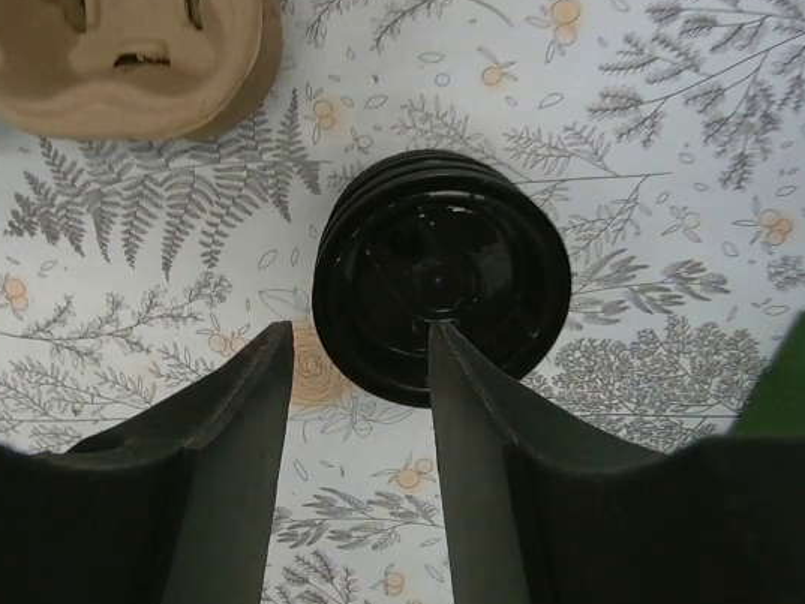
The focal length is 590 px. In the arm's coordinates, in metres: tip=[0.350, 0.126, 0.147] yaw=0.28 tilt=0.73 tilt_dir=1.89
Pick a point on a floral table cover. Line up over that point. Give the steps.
Floral table cover: pixel (639, 56)
Going straight down, the gripper lands at: (368, 289)
Error right in the picture ≈ 0.121 m
Error up in the picture ≈ 0.094 m
Picture right, in the arm's axes = (cos(yaw), sin(yaw)) = (cos(0.28), sin(0.28)) = (0.961, 0.276)
Picture up, in the arm's axes = (-sin(yaw), cos(yaw)) = (-0.276, 0.961)
Move = error right × picture right + error up × picture up = 0.121 × (0.961, 0.276) + 0.094 × (-0.276, 0.961) = (0.090, 0.124) m
Target = tip + move = (0.350, 0.126) + (0.090, 0.124) = (0.440, 0.250) m
Length of the move = √(0.090² + 0.124²) = 0.153 m
Lined up before moving (within 0.02 m)? 0.153 ≥ 0.02, so no
